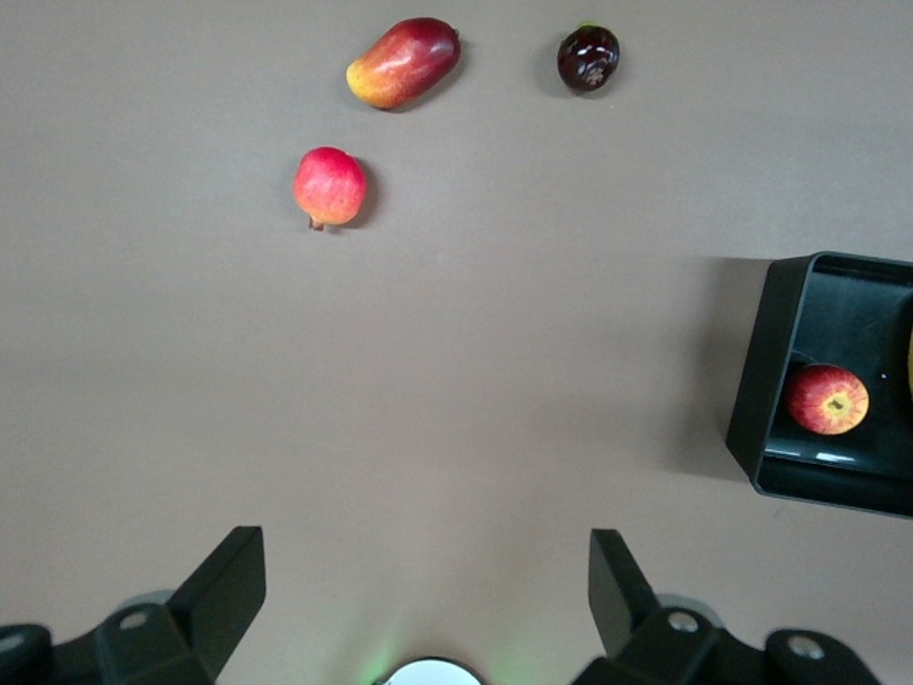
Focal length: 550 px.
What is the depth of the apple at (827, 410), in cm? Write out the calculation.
Actual size ≈ 7.3 cm
Opposite edges: (827, 366), (827, 435)
Apparent size = 435 - 366 = 69 px
Depth = focal length * actual size / apparent size = 550 * 7.3 / 69 = 58.2 cm
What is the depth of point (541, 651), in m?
0.71
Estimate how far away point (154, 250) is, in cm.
66.3
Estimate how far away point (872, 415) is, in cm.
61.7
